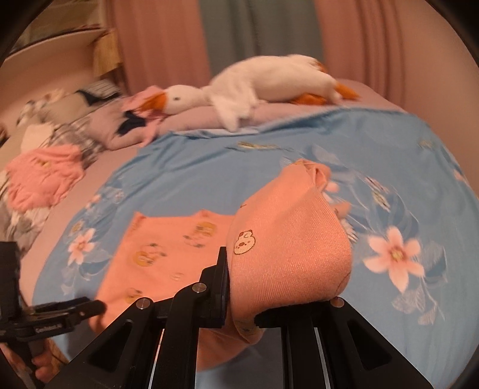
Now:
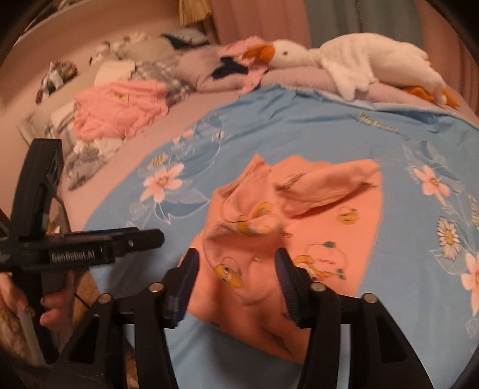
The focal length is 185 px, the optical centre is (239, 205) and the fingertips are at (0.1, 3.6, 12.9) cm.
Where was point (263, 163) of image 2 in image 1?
[145, 217]
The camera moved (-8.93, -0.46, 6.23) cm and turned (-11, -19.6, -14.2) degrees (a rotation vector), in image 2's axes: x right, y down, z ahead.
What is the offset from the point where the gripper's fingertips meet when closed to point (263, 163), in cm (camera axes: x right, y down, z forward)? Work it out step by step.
Same point in image 1: (145, 217)
Lens distortion: too large to triangulate
Estimated depth ≈ 25.7 cm
Right of the camera ≈ 3.4 cm
Down from the camera ≈ -6.0 cm
From the fingertips = (right, down, depth) - fingertips = (3.4, -6.0, 25.7) - (0.1, 3.6, 12.9) = (3.3, -9.6, 12.8) cm
Would the fingertips close on that exact spot? no
